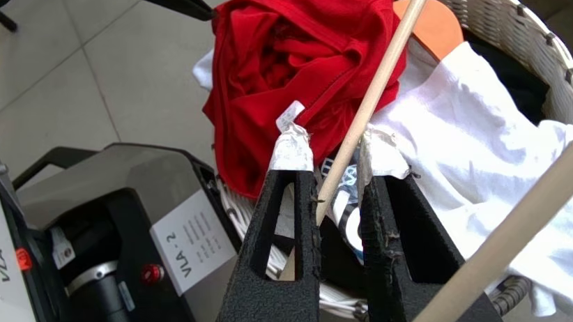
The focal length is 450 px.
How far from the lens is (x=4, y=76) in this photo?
3.899 ft

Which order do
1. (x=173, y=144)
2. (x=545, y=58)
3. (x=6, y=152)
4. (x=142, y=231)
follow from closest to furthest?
1. (x=545, y=58)
2. (x=142, y=231)
3. (x=173, y=144)
4. (x=6, y=152)

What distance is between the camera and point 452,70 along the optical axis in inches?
16.04

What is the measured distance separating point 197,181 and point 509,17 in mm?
402

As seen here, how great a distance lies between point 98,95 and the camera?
1.050 m

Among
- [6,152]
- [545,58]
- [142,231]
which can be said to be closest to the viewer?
[545,58]

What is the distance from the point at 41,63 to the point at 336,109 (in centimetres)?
101.5

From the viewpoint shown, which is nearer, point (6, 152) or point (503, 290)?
point (503, 290)

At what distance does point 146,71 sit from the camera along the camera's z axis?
101.6 cm

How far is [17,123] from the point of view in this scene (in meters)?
1.128

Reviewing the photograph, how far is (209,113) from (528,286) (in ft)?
1.031

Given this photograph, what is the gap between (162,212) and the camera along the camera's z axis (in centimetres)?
60.4

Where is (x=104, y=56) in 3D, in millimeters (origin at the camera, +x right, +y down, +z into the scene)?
(-425, -244, 1072)

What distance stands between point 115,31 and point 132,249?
2.160ft

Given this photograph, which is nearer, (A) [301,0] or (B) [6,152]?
(A) [301,0]

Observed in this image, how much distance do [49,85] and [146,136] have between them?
34.0 cm

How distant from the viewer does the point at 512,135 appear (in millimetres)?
369

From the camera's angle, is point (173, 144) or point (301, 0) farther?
point (173, 144)

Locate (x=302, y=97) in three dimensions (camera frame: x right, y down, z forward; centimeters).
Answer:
(1.4, -5.5, 39.6)

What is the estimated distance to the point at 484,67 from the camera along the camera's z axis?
40.7 cm

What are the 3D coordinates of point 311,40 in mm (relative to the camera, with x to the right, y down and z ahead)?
(23, -110, 413)

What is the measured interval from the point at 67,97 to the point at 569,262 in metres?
1.070

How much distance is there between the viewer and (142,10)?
1064 millimetres
